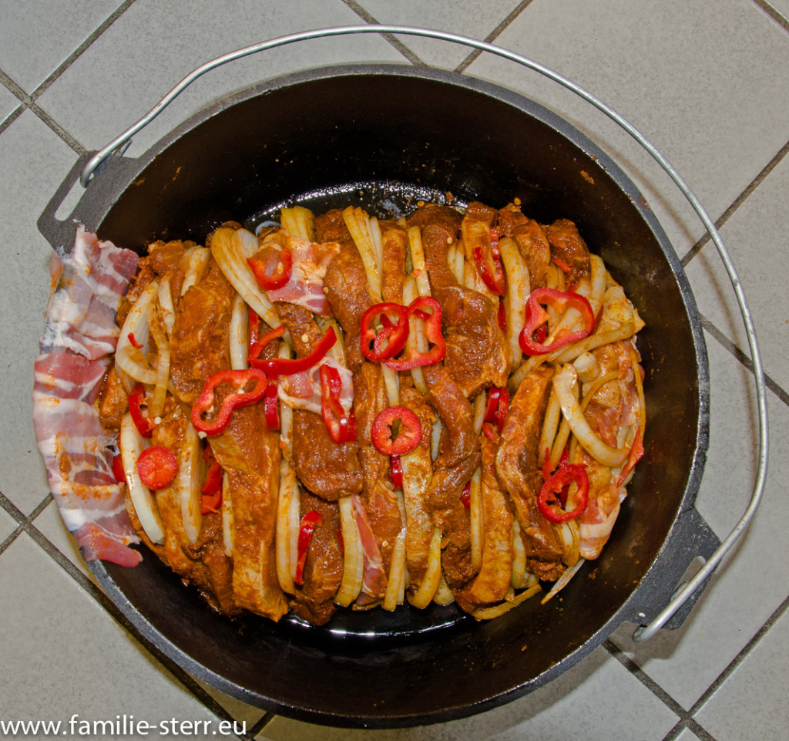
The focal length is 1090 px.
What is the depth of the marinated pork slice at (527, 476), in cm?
57.0
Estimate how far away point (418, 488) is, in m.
0.570
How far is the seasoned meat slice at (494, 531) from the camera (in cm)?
57.5
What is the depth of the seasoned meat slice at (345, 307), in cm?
57.5
